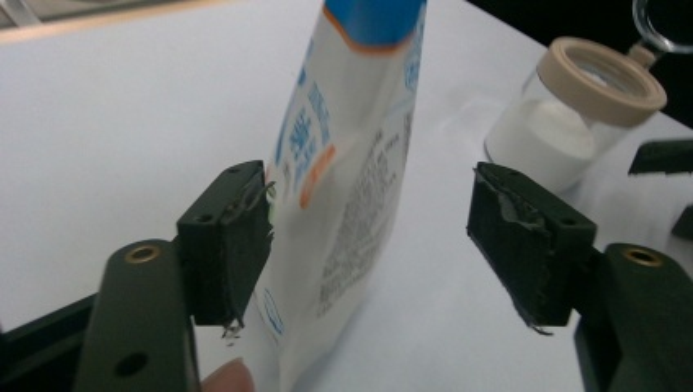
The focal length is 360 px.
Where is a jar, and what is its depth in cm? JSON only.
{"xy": [590, 95], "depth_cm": 21.9}
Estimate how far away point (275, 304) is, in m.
0.130
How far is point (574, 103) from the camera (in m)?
0.227
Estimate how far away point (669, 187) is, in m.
0.338
